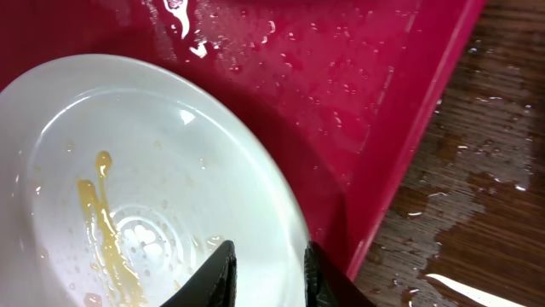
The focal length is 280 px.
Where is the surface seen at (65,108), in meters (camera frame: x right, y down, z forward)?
(-0.097, -0.021, 0.131)

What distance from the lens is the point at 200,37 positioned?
11.6cm

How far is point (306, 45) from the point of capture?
107mm

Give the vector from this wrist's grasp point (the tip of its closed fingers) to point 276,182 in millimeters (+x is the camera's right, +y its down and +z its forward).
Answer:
(3, -22, 19)

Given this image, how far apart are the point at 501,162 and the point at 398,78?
5.0 cm

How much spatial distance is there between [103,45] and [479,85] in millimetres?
157

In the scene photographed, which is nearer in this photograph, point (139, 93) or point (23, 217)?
point (139, 93)

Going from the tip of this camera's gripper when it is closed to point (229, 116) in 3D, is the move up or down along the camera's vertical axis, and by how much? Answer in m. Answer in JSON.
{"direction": "up", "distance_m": 0.049}

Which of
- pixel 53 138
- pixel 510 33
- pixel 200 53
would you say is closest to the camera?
pixel 510 33

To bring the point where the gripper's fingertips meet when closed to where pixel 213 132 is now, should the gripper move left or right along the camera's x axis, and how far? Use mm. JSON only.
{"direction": "left", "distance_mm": 24}

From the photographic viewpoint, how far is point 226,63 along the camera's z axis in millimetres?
117

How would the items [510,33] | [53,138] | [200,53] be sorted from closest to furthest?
1. [510,33]
2. [200,53]
3. [53,138]

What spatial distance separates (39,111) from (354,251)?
0.160 meters

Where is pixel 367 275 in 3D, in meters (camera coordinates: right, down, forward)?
(0.046, 0.058, 0.130)

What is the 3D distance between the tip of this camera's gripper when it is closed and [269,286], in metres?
0.041

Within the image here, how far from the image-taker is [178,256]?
0.141 metres

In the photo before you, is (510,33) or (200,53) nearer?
(510,33)

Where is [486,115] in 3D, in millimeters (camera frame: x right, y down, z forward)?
(78, -13, 98)

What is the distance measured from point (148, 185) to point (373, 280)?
11.7cm

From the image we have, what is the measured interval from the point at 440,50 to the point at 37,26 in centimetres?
17.6

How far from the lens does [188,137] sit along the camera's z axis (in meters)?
0.120

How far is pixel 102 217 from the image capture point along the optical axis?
0.480 ft

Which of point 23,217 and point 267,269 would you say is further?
point 23,217

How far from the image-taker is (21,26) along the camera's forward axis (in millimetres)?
134

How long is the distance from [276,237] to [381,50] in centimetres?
8.5

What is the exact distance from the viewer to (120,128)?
0.127 meters

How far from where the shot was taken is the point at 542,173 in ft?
0.325
